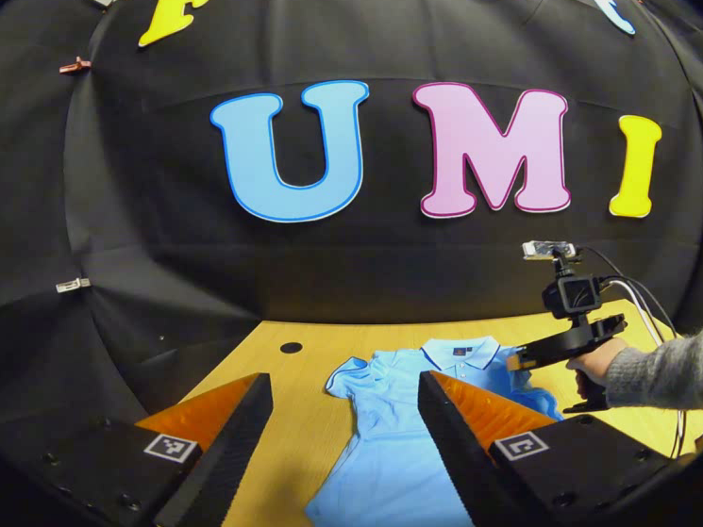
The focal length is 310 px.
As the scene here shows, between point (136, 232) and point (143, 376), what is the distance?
458 mm

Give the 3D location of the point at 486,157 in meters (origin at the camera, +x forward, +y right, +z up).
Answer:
(0.530, 0.274, 0.235)

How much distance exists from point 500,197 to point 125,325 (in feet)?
3.200

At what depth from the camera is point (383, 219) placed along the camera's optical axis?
61.0 centimetres

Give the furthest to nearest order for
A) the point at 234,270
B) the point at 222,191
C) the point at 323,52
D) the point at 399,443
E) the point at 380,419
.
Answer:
the point at 234,270 → the point at 222,191 → the point at 323,52 → the point at 380,419 → the point at 399,443

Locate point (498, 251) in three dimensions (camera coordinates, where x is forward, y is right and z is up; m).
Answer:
(0.618, 0.329, 0.026)

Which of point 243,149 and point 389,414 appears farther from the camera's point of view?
point 243,149

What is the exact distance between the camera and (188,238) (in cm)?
66.4

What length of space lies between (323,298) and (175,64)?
0.794m

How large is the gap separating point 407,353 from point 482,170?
0.474 metres

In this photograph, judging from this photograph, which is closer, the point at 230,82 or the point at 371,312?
the point at 230,82

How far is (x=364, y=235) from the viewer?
2.070 ft

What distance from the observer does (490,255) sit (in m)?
0.626

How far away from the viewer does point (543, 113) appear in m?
0.477

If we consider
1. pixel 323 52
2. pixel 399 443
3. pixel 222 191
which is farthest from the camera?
pixel 222 191

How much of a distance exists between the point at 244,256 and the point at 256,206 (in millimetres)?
151

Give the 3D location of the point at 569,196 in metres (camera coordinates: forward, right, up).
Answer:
(0.535, 0.493, 0.158)

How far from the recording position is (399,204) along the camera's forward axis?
0.592m

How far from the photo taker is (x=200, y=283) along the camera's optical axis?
726mm

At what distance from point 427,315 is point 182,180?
0.710m

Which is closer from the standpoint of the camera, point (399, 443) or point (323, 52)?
point (399, 443)

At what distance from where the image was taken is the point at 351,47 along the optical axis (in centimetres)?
47.6

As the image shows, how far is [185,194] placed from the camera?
2.031 ft
